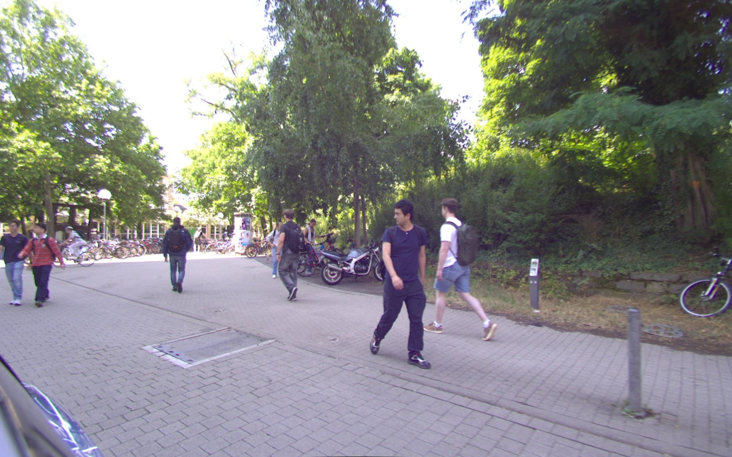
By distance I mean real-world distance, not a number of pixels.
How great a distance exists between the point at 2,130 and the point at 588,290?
3710 centimetres

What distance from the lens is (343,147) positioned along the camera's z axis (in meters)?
9.43

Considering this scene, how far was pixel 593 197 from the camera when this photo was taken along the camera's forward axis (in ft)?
27.4

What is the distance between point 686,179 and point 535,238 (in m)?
2.63

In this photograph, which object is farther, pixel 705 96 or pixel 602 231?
pixel 602 231

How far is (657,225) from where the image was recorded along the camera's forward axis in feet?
23.4

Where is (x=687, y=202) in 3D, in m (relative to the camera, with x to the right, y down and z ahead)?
(5.75, -0.43, 6.69)

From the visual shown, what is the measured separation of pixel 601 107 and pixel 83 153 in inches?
1364

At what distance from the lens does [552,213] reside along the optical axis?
25.1ft

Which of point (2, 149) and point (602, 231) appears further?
point (2, 149)

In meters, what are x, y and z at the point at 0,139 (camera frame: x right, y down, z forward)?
(-25.03, -5.93, 26.47)

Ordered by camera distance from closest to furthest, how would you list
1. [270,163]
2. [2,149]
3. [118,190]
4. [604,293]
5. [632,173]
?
[604,293]
[632,173]
[270,163]
[2,149]
[118,190]

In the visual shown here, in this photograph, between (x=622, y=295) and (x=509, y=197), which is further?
(x=509, y=197)

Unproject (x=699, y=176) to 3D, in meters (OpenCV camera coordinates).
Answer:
(5.80, -0.84, 6.51)

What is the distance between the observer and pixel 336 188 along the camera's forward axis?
41.6 feet

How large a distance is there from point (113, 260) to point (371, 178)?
645 inches

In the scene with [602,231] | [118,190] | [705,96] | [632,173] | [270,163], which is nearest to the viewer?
[705,96]

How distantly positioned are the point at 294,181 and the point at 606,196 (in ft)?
27.7

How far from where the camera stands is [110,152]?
2892 centimetres

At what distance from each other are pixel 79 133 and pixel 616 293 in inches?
1407

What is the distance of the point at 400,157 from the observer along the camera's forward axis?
39.5ft

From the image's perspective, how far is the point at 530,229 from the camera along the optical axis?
8.06 m

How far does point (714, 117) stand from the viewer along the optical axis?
15.3ft
